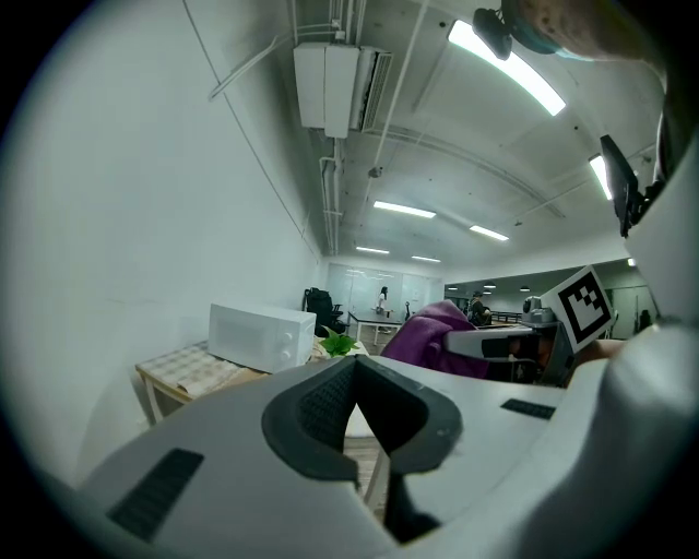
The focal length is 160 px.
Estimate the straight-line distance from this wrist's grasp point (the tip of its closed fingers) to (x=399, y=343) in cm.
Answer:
10.6

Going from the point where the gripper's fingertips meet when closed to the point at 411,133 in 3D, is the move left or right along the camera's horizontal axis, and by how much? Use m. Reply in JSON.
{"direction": "right", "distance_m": 0.782}

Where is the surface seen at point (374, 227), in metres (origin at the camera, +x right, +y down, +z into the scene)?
(0.738, -1.670, 5.389)

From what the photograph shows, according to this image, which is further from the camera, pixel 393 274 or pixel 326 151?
pixel 393 274

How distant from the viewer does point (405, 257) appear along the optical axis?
19.902ft

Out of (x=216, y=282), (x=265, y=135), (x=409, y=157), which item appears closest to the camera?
(x=216, y=282)

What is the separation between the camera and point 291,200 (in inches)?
82.35

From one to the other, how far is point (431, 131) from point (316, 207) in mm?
2738

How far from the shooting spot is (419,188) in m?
3.30

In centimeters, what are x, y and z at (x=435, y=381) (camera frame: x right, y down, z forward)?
(4.1, 5.1, 6.8)

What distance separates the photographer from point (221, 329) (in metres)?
0.61

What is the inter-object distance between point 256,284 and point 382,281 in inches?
192.07

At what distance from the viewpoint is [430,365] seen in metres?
0.17

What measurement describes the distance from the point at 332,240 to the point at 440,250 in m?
4.02

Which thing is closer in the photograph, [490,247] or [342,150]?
[342,150]

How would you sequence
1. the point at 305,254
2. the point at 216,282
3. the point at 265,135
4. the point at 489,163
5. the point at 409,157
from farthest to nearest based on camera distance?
the point at 305,254
the point at 409,157
the point at 489,163
the point at 265,135
the point at 216,282

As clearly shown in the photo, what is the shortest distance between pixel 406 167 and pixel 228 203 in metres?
3.12

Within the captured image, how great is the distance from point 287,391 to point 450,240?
6419 millimetres

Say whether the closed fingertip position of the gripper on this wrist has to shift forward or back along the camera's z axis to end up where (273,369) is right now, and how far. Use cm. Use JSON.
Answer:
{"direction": "forward", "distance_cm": 48.7}

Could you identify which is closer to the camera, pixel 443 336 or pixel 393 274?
pixel 443 336

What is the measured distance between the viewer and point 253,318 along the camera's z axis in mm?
619

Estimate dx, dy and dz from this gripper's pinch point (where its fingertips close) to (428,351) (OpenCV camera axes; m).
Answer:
(0.083, 0.034, 0.066)

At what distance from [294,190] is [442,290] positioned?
19.806 ft

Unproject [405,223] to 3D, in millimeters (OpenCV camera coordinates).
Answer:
(1645, -1659, 4799)

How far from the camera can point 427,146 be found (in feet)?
6.10

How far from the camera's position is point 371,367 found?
8.8 cm

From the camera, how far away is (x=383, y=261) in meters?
6.08
